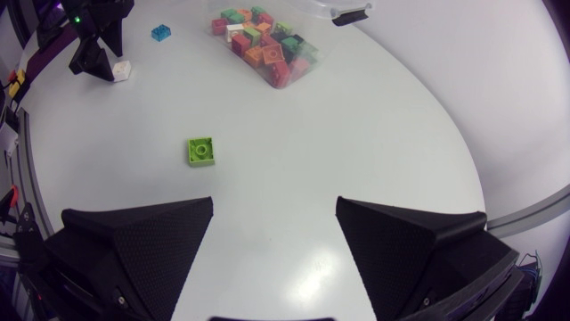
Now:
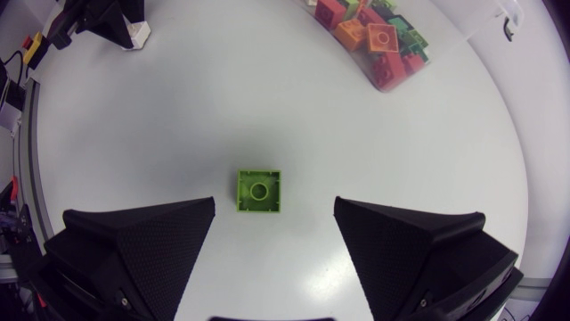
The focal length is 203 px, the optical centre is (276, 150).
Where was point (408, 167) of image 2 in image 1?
[304, 131]
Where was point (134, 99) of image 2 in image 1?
[120, 115]
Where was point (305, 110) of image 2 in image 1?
[226, 107]
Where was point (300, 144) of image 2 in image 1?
[225, 126]
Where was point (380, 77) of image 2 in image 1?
[274, 79]
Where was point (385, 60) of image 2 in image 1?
[274, 67]
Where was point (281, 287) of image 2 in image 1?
[227, 219]
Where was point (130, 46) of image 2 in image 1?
[113, 80]
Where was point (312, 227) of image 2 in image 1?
[239, 174]
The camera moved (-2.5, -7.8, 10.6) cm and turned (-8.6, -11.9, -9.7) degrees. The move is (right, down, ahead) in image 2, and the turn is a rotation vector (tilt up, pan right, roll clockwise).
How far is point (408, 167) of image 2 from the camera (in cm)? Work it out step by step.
Match in image 1: (304, 131)
Lens distortion: too large to triangulate
Estimated depth ≈ 18.0 cm
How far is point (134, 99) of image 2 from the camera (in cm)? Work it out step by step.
Match in image 1: (120, 115)
Lens distortion: too large to triangulate
Estimated depth ≈ 17.5 cm
